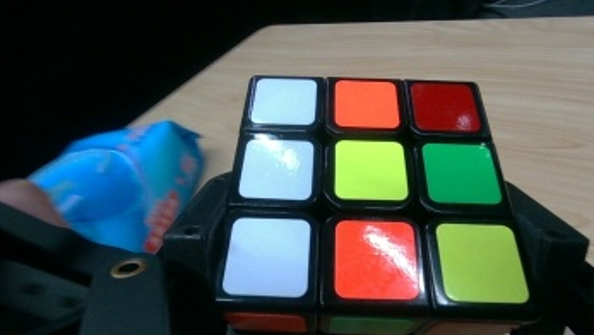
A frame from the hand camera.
<question>At what distance from the camera does the puzzle cube near column 367, row 195 appear? Roughly is fine.</question>
<answer>8 cm</answer>
<question>Point column 360, row 62 or point column 52, row 276, farther from camera?</question>
<answer>Point column 360, row 62</answer>
<question>I'd like to know the distance between point column 38, row 284 and the puzzle cube near column 367, row 195. Roughly is fine.</question>
<answer>8 cm</answer>
<question>the depth at point column 338, row 106? Roughly is fine.</question>
<answer>9 cm</answer>
<question>Tell me the distance between the camera and point column 449, row 47. Roughly is fine.</question>
<answer>39 cm</answer>
